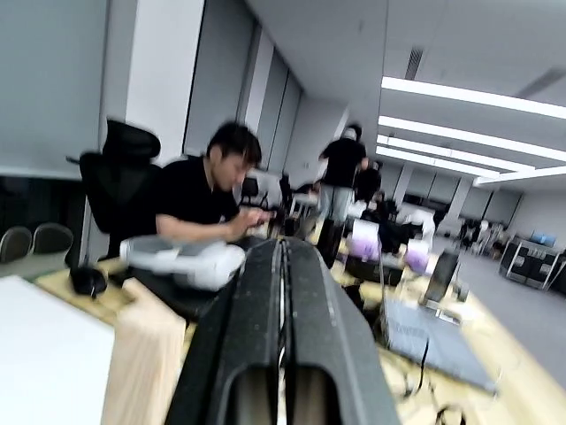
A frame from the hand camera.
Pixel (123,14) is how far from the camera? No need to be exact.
Estimated at 131 centimetres.
